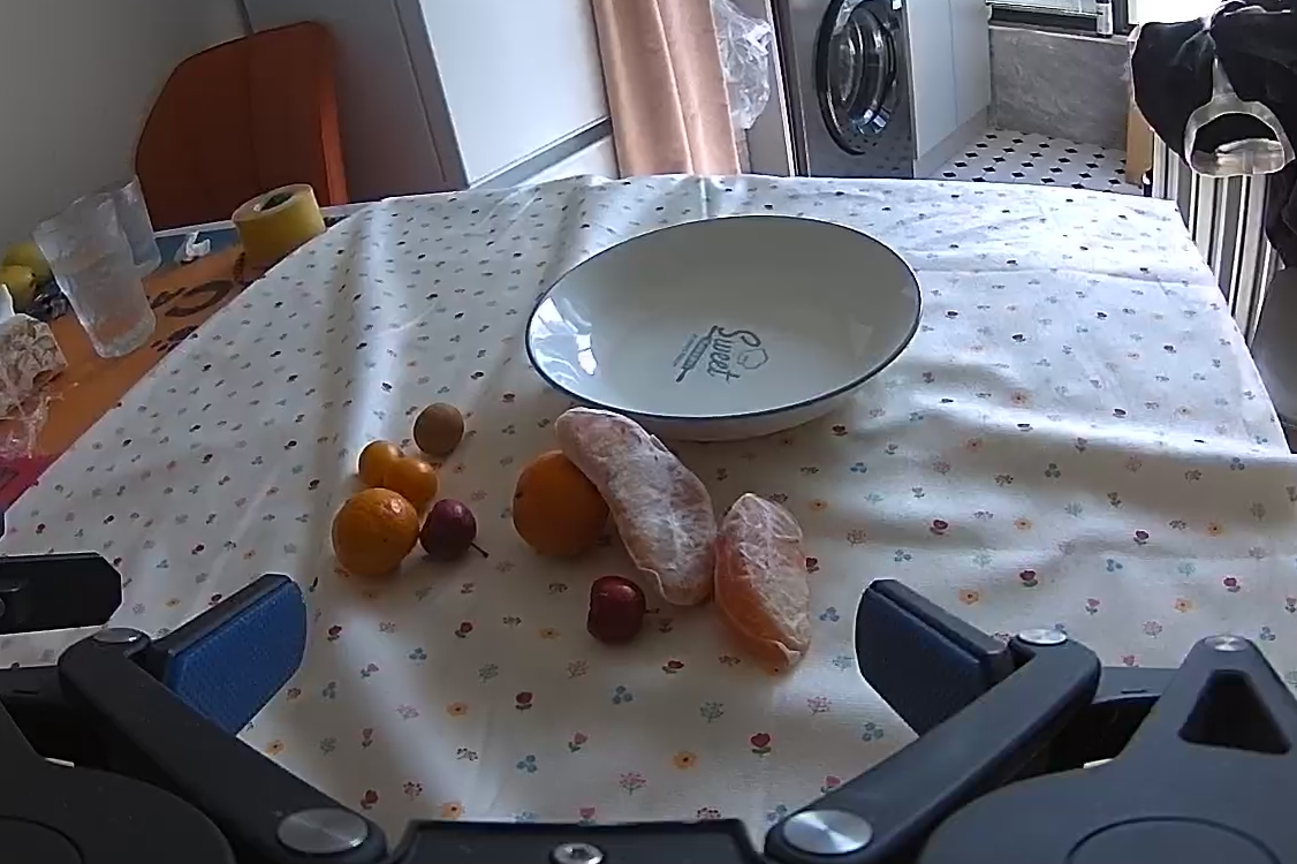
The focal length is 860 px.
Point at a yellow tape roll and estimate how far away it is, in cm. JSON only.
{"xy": [286, 217], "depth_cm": 72.7}
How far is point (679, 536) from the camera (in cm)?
32.5
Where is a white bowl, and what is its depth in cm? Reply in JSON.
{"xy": [740, 326], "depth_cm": 47.6}
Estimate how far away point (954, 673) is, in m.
0.097
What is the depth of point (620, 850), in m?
0.056
